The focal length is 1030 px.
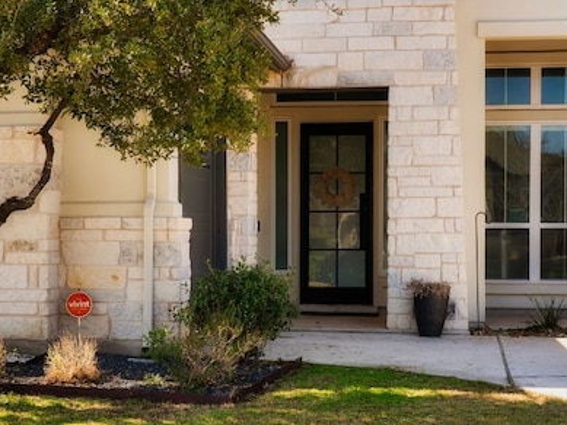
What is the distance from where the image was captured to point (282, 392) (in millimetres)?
8465

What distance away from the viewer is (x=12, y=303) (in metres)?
9.79

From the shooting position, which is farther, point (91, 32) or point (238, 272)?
point (238, 272)

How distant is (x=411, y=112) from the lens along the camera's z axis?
41.6ft

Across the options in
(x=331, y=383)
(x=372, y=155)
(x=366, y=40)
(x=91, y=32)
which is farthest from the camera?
(x=372, y=155)

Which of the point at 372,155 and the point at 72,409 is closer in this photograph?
the point at 72,409

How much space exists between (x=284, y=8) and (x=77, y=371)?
619cm

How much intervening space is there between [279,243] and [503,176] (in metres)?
3.28

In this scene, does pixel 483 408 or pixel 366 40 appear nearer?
pixel 483 408

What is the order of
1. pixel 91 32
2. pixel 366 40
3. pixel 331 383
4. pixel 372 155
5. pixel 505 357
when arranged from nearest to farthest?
pixel 91 32 < pixel 331 383 < pixel 505 357 < pixel 366 40 < pixel 372 155

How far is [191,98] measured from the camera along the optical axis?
7.06 metres

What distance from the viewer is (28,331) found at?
9.77 metres

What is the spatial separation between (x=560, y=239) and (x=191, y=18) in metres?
9.15

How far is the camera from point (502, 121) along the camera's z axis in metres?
14.6

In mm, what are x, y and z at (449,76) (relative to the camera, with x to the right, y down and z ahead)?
(2000, -1644, 12633)

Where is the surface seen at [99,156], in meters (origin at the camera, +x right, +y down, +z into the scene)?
(-1.82, -0.56, 10.16)

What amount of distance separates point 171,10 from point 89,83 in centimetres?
109

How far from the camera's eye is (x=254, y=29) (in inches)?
299

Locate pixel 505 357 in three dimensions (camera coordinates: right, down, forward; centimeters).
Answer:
(223, 146, 1056)

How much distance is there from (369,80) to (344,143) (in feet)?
8.36

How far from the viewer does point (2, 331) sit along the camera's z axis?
979 centimetres

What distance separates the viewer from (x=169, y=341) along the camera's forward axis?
911cm

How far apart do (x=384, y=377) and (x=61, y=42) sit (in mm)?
4133
